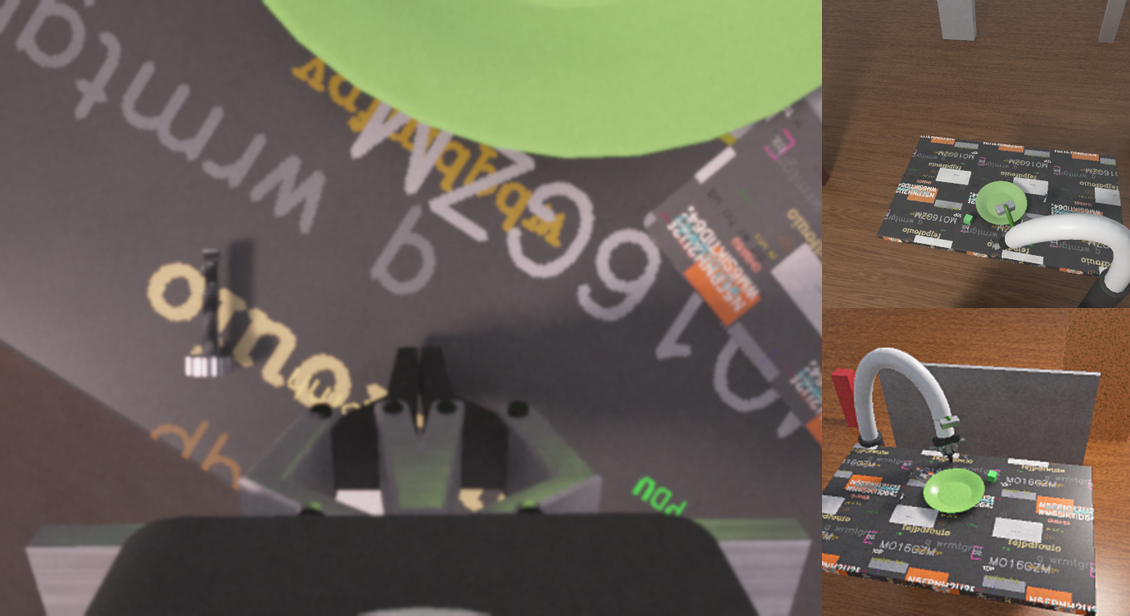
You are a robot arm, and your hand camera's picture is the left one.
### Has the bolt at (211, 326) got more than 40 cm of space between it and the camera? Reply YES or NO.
NO

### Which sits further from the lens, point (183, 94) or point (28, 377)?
point (28, 377)

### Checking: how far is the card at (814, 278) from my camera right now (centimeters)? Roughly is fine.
17

